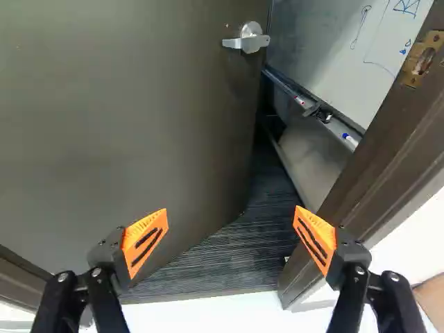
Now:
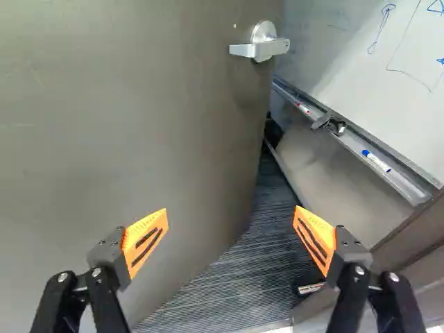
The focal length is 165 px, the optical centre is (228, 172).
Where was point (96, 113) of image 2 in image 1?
[128, 83]
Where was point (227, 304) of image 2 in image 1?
[222, 268]
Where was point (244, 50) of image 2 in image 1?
[233, 43]
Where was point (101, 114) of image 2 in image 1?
[131, 84]
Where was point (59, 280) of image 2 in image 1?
on the gripper
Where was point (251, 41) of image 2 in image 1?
[240, 37]
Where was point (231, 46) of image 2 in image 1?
[224, 41]
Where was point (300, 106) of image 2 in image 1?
[297, 98]
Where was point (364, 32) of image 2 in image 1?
[348, 30]
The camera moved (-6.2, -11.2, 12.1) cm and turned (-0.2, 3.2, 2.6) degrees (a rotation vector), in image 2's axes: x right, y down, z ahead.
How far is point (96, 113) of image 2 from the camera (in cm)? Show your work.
Same point in image 1: (128, 83)
Lens distortion: small
With the camera's turn undone = (128, 83) rotated by (0.2, -3.2, -2.6) degrees = (111, 84)
Shift in y = 84 - 113 = -29 px
Pixels from centre = 84 - 172 = -88 px
Depth = (focal length * move down - pixels from centre * move ahead) / shift = (165 * (-11.2) - (-88) * 12.1) / (-29) = (-1848 - (-1064.8)) / (-29) = -783.2 / (-29) = 27.0 cm
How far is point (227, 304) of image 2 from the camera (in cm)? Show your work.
Same point in image 1: (222, 268)
Lens distortion: small
With the camera's turn undone = (222, 268) rotated by (0.2, -3.2, -2.6) degrees = (217, 268)
Shift in y = 268 - 304 = -36 px
Pixels from centre = 268 - 172 = 96 px
Depth = (focal length * move down - pixels from centre * move ahead) / shift = (165 * (-11.2) - 96 * 12.1) / (-36) = (-1848 - 1161.6) / (-36) = -3009.6 / (-36) = 83.6 cm
